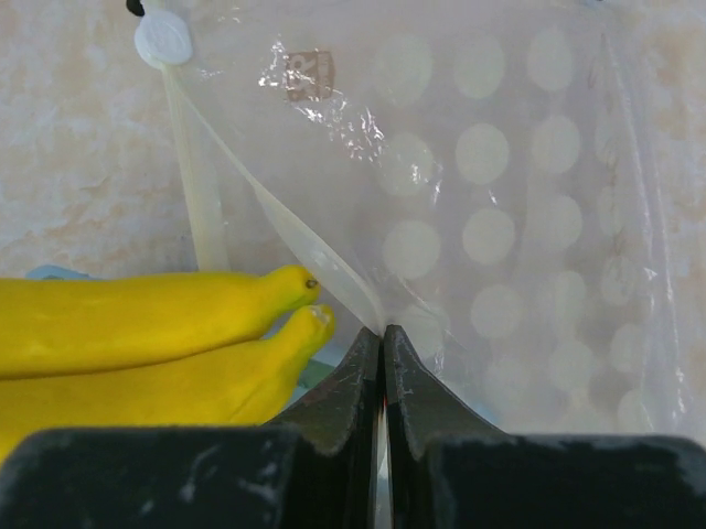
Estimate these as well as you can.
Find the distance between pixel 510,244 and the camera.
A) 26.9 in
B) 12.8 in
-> B) 12.8 in
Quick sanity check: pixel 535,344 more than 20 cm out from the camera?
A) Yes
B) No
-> A) Yes
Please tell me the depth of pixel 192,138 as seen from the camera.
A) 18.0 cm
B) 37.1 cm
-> B) 37.1 cm
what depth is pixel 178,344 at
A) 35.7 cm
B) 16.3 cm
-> B) 16.3 cm
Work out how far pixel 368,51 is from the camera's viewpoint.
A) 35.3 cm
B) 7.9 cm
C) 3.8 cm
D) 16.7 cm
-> A) 35.3 cm
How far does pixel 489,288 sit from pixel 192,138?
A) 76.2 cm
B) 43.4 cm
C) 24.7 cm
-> C) 24.7 cm
